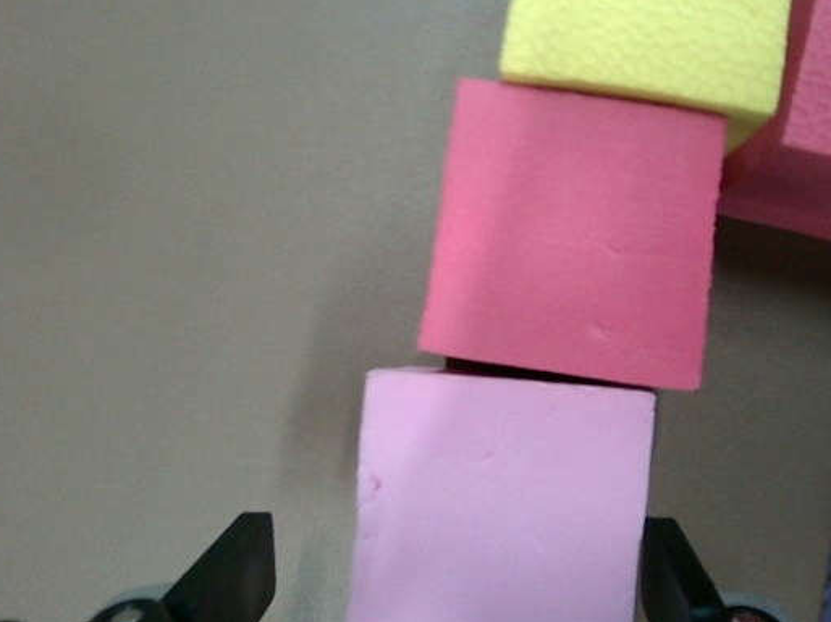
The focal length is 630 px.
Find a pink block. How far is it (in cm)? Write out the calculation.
Location: (576, 243)
Opposite edges: (558, 371), (600, 97)
Apparent size = √((600 - 558)² + (371 - 97)²) = 277 px
Physical size ≈ 5.8 cm
Distance from the camera = focal length · physical size / apparent size = 630 · 5.8 / 277 = 13.2 cm
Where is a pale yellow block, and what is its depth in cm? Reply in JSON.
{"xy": [647, 8], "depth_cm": 12.9}
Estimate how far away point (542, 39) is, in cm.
12.9
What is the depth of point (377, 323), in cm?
18.7
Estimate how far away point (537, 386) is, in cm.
12.8
